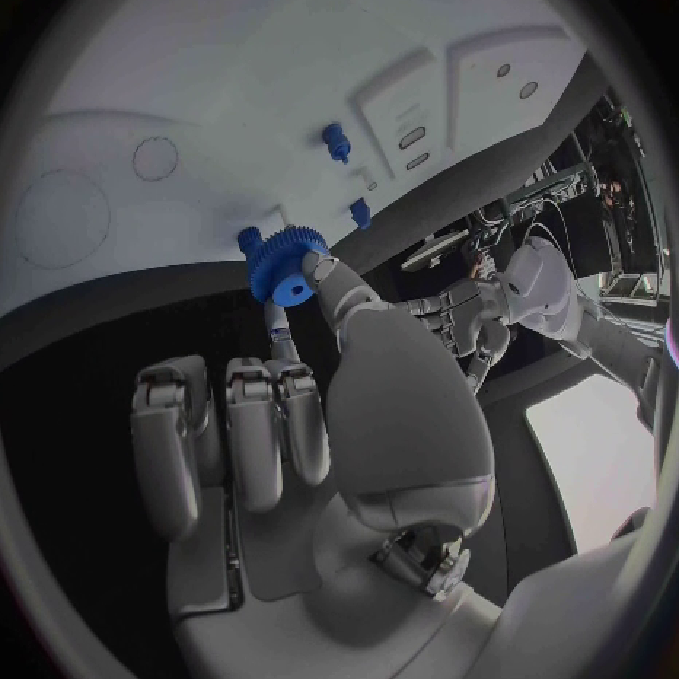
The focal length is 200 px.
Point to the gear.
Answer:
[287, 265]

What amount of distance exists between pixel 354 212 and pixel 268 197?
0.363 feet

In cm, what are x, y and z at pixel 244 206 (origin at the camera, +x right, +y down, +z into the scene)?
(-7.3, -8.2, 12.7)

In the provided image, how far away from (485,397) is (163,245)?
3.401 meters

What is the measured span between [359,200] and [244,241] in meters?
0.131

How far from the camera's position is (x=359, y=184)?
17.5cm

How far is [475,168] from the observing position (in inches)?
8.87

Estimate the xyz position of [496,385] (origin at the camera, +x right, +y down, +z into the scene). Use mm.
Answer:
(2484, 579, 2517)

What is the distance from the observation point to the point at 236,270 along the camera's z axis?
0.726ft

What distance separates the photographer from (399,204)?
27.9cm

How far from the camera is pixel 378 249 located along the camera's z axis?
491 mm

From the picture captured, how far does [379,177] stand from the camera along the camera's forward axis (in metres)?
0.174

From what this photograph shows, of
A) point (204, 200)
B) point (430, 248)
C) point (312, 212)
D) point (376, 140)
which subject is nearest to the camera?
point (204, 200)

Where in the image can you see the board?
(209, 92)

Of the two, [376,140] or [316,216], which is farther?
[316,216]

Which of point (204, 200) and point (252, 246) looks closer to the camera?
point (204, 200)

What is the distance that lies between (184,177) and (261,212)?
76mm

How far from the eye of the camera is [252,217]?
0.146 meters

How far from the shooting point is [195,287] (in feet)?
0.635
